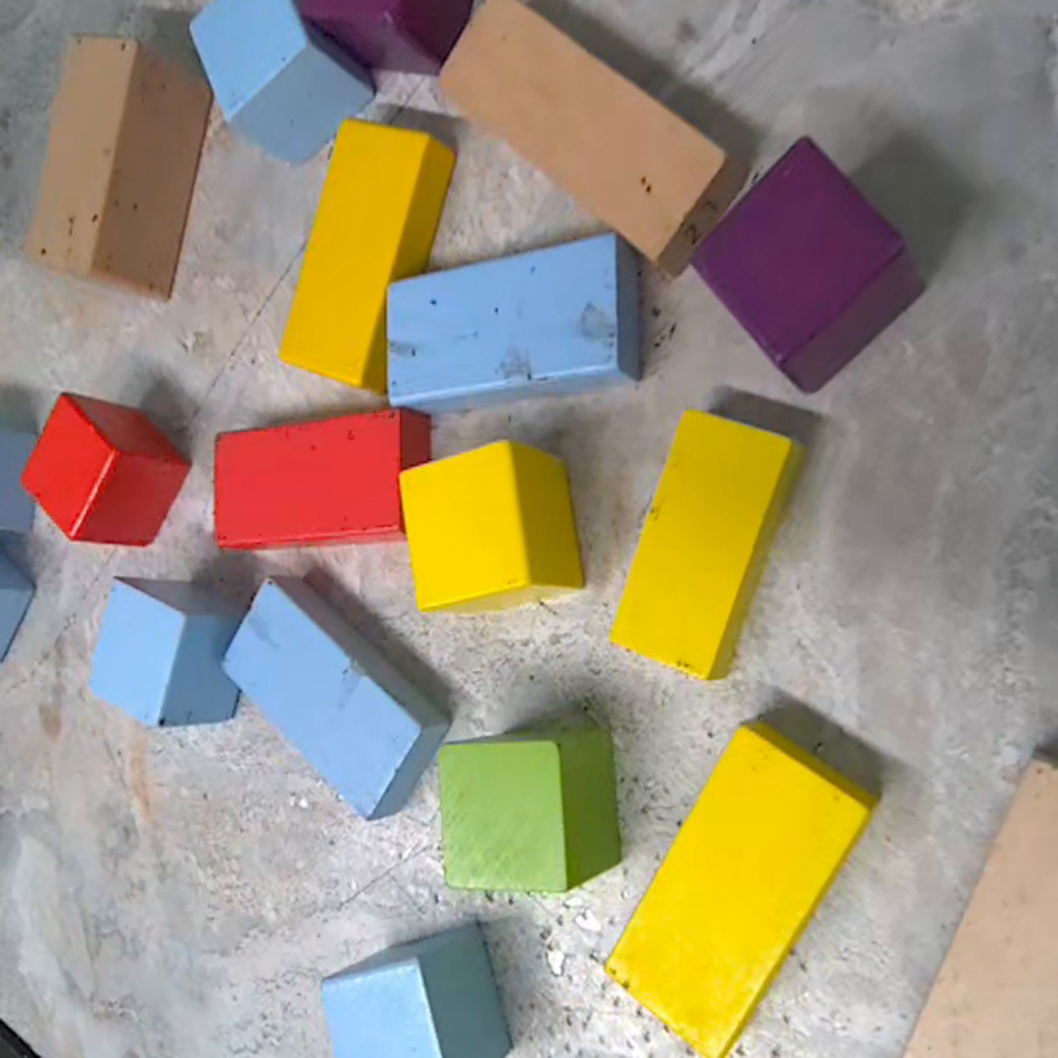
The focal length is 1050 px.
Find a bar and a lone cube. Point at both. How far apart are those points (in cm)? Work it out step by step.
Bar: pixel (333, 693), depth ≈ 26.5 cm
Lone cube: pixel (415, 1013), depth ≈ 23.7 cm
Difference in the image plane ≈ 7.0 cm
Depth difference = 26.5 - 23.7 = 2.8 cm
Distance = sqrt(difference in the image plane^2 + depth difference^2) = sqrt(7.0^2 + 2.8^2) = 7.5 cm
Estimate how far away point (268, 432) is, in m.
0.277
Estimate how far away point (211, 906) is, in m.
0.301
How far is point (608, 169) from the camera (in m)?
0.234
